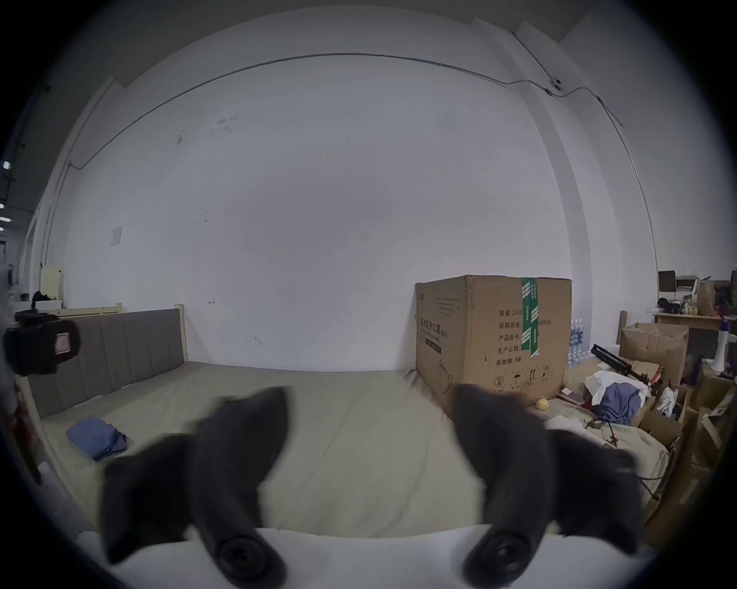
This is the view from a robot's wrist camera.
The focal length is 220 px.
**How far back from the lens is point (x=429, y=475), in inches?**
15.4 in

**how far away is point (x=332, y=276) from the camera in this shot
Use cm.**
119.7 cm

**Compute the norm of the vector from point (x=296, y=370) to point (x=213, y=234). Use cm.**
101.3 cm

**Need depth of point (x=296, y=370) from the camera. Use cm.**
117.1 cm

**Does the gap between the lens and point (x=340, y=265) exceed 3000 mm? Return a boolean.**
False

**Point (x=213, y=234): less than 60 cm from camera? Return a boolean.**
False

